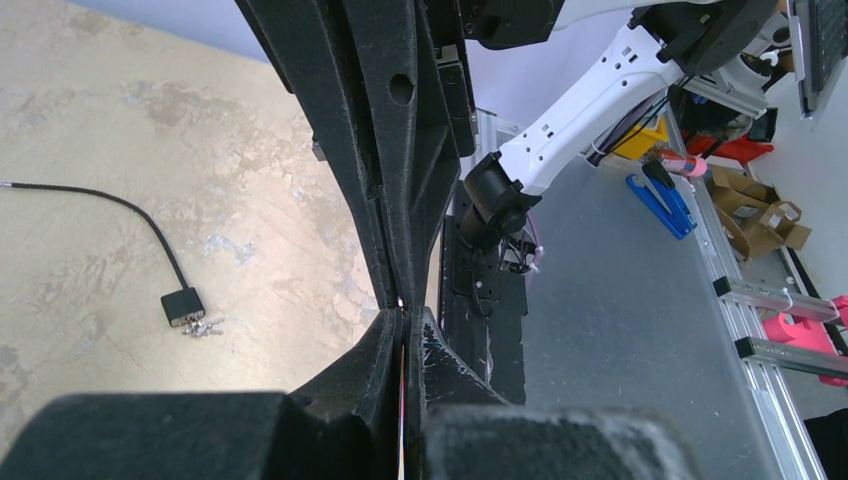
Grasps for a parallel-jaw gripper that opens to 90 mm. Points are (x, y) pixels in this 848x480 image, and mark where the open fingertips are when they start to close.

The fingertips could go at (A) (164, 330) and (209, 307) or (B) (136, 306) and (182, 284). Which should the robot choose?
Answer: A

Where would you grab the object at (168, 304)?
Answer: [[153, 315], [209, 296]]

